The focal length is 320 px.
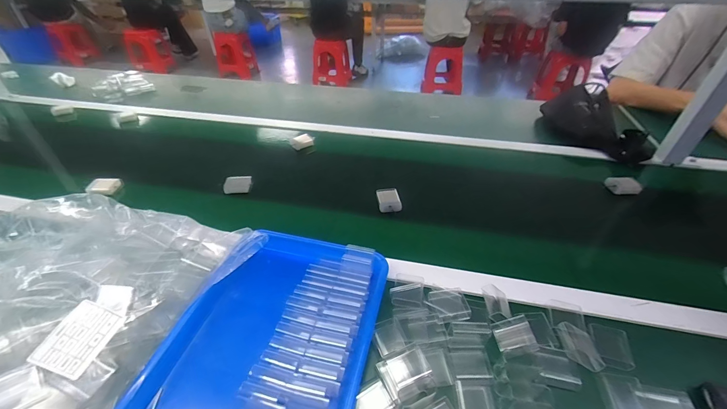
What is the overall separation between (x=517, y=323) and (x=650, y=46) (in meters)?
1.196

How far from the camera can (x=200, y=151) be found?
0.908m

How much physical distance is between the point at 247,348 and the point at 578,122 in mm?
904

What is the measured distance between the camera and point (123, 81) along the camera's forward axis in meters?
1.076

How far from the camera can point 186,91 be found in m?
1.111

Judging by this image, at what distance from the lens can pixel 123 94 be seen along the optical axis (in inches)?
40.81

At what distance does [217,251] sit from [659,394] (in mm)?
589

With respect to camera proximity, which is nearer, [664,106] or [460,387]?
[460,387]

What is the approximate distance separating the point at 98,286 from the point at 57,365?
3.41 inches

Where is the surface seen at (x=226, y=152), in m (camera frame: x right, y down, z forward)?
(-0.378, -0.144, 0.876)

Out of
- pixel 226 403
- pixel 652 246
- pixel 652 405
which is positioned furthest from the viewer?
pixel 652 246

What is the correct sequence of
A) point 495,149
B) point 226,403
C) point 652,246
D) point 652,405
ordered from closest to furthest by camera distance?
point 652,405 → point 226,403 → point 495,149 → point 652,246

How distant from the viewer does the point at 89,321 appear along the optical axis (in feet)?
1.145

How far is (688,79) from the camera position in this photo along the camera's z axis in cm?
101.7

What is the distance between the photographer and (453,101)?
1054mm

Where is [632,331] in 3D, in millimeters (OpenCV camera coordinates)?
(367, 173, 432)

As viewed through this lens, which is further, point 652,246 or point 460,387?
point 652,246

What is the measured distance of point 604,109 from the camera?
817 millimetres

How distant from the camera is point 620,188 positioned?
2.147ft

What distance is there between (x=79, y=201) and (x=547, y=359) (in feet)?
2.439

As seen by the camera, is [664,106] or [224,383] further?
[664,106]

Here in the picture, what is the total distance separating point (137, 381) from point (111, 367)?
0.032 m

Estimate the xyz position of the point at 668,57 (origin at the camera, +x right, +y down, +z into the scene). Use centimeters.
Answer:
(98.3, -47.4, 102.2)
